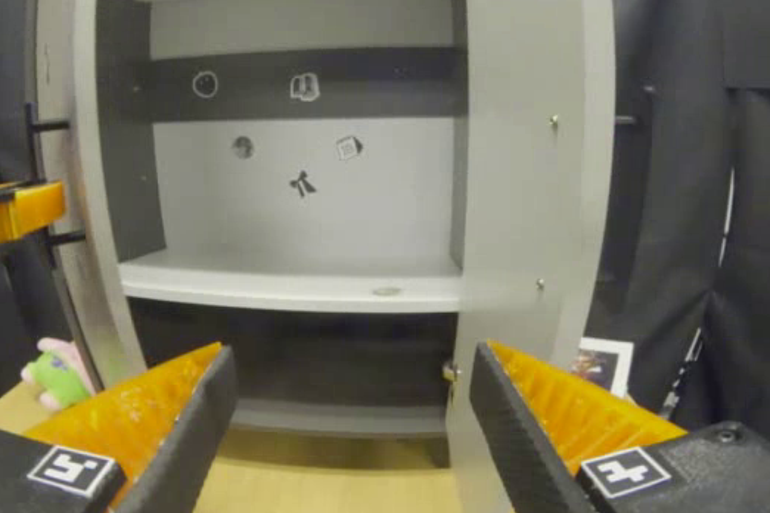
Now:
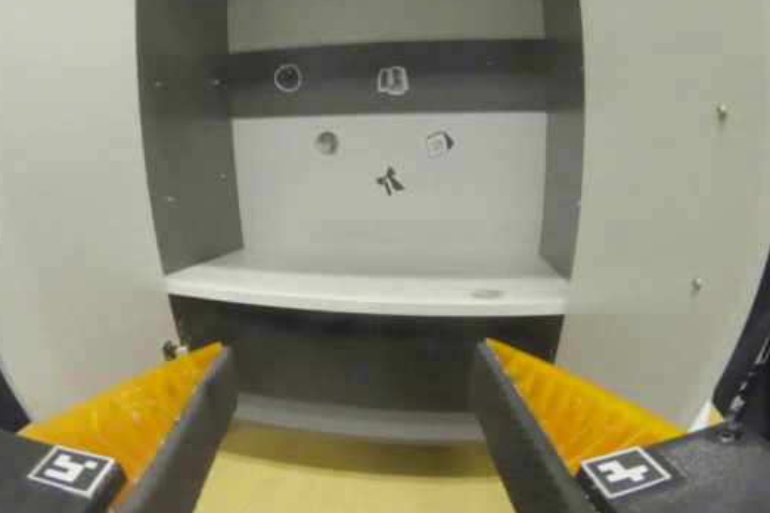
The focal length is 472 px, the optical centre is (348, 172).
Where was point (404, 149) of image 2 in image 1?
[317, 153]
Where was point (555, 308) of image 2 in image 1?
[450, 306]
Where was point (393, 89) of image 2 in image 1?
[305, 95]
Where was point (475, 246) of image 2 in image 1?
[386, 246]
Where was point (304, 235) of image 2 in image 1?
[222, 235]
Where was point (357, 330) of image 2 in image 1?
[274, 327]
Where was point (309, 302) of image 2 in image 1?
[216, 298]
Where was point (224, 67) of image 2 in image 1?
[145, 73]
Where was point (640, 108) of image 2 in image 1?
[506, 116]
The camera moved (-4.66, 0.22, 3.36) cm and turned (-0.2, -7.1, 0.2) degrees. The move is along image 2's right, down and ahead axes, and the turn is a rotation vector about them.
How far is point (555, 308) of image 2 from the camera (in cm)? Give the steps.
In image 1: (450, 306)
Lens distortion: too large to triangulate
Depth ≈ 47.2 cm
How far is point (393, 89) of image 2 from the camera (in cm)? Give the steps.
In image 1: (305, 95)
Lens distortion: too large to triangulate
Depth ≈ 72.7 cm
